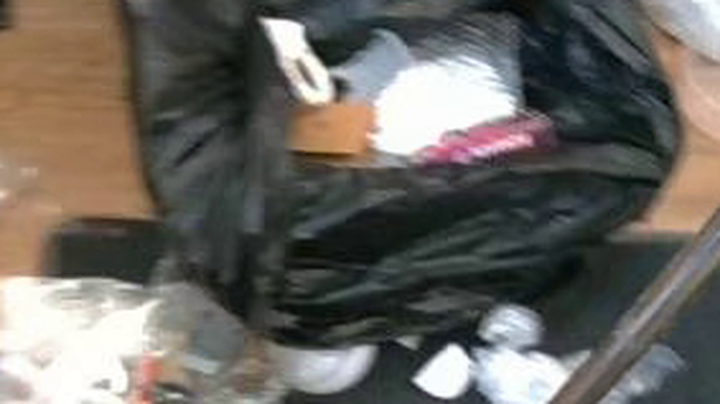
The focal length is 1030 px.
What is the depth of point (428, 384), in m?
0.983
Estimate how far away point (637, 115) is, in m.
0.956
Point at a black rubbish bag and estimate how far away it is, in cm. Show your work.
Position in the image: (324, 252)
Edges: (138, 116), (675, 116)
Apparent size = 675 - 138 = 537 px
Physical size: about 48.1 cm
Depth = focal length * physical size / apparent size = 1030 * 48.1 / 537 = 92.3 cm
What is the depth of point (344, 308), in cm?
90.0
